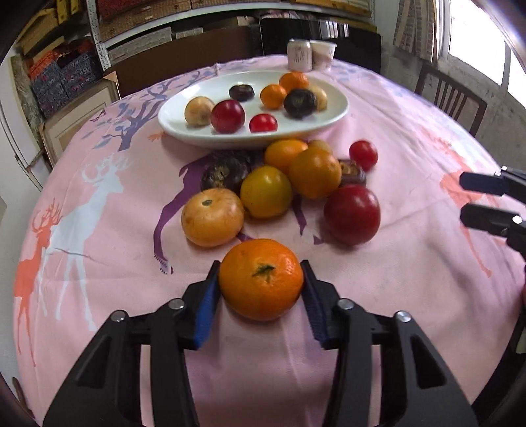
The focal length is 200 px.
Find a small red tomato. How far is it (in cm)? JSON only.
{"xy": [362, 151], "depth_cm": 16.6}
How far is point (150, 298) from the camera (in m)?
0.118
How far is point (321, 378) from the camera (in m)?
0.081
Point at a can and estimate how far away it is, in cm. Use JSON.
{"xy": [298, 49], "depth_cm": 36.7}
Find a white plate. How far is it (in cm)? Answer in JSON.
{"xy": [216, 88], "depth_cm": 29.7}
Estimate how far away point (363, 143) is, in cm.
16.9
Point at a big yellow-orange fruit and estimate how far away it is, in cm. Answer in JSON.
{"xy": [260, 273], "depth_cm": 9.1}
